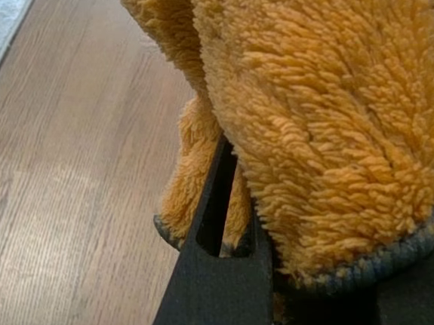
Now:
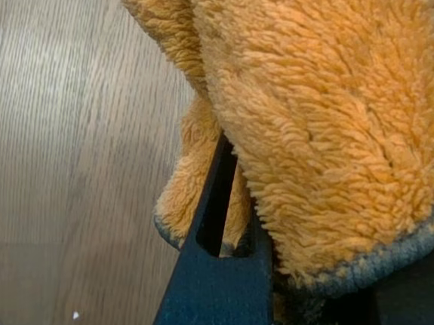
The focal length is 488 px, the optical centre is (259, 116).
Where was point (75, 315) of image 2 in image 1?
out of view
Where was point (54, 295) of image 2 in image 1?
out of view
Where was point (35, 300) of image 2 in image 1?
out of view
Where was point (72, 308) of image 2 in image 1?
out of view
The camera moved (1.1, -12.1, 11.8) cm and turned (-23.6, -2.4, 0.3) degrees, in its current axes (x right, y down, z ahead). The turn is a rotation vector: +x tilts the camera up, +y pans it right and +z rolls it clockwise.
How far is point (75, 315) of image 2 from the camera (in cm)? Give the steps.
In image 1: out of view, so can't triangulate
Depth by eye ≈ 61.1 cm
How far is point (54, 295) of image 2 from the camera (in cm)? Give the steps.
In image 1: out of view, so can't triangulate
Depth by eye ≈ 61.7 cm
